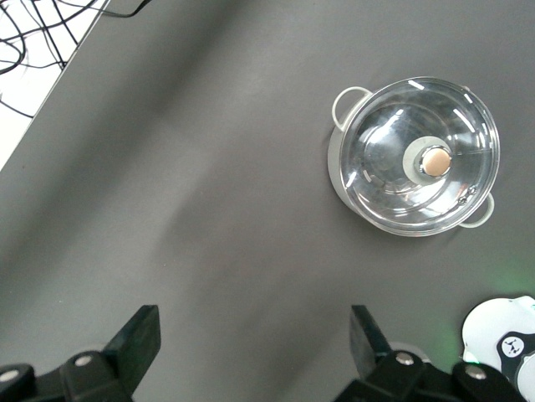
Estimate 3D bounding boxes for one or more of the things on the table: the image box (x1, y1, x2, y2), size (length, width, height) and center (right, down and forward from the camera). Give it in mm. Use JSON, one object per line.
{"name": "white pot with glass lid", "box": [328, 77, 500, 236], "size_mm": [331, 232, 189], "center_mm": [269, -65, 520]}

